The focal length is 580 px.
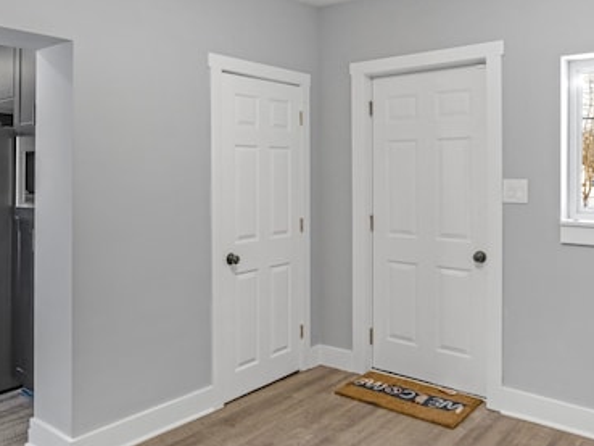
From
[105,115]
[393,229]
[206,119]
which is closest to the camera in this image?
[105,115]

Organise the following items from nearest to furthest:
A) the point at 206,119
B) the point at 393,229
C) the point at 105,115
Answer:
1. the point at 105,115
2. the point at 206,119
3. the point at 393,229

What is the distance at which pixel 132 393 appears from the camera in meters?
3.03

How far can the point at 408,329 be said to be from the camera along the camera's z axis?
3972 mm

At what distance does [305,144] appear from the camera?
409 cm

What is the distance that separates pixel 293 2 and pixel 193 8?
0.95 metres

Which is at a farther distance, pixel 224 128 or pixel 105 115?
pixel 224 128

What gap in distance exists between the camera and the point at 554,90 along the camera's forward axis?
319 cm

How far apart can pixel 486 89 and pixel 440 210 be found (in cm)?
80

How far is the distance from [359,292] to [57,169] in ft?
7.28

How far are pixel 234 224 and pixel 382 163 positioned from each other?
1127 mm

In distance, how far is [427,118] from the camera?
3.75m

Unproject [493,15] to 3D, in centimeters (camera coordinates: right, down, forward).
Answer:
(114, -121, 337)

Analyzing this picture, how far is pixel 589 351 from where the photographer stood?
10.4ft

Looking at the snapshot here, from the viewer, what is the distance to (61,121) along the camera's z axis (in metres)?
2.75

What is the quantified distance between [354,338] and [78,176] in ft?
7.44

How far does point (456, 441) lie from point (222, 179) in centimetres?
193

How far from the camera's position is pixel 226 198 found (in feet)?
11.5

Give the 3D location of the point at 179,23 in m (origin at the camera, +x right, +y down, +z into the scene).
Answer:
(-0.66, -1.11, 3.16)

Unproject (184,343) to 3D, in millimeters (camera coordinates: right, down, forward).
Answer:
(-644, 684, 3301)

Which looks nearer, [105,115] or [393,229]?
[105,115]

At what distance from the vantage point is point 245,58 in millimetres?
3578

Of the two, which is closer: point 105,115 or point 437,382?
point 105,115
